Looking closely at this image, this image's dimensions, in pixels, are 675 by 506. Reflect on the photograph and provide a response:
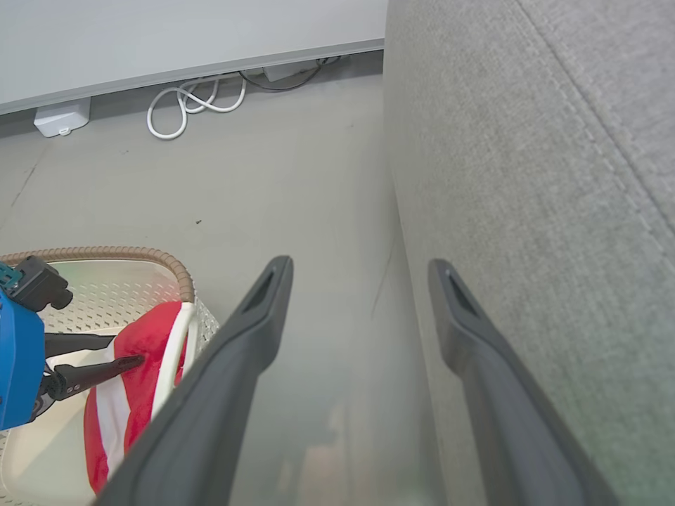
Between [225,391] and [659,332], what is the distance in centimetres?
9.9

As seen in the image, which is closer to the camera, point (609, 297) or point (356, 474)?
point (609, 297)

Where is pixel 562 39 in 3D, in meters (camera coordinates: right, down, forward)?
(0.082, -0.079, 0.116)

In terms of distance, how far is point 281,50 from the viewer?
61.5 centimetres

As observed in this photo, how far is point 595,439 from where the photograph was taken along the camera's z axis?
84 mm

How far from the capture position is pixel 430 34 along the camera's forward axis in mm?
201

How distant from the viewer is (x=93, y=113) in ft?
2.381

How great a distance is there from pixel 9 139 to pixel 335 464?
886 millimetres

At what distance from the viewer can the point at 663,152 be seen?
3.31 inches

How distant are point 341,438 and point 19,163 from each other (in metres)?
0.774

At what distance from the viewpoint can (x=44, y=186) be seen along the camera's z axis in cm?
62.4

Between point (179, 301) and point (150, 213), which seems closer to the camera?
point (179, 301)

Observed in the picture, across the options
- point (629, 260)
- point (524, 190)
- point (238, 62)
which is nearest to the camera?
point (629, 260)

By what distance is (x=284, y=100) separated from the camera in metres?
0.670

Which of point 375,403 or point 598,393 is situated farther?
point 375,403

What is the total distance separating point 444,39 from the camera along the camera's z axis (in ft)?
0.603

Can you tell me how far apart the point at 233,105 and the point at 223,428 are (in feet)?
2.347

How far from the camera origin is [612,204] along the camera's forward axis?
90 mm

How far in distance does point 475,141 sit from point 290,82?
643 mm

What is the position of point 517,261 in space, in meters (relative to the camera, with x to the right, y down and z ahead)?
(0.063, 0.003, 0.116)

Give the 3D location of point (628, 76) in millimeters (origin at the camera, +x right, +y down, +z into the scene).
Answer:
(91, -56, 97)

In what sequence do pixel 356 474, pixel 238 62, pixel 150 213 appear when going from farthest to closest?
pixel 238 62 → pixel 150 213 → pixel 356 474

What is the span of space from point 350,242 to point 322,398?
206 millimetres
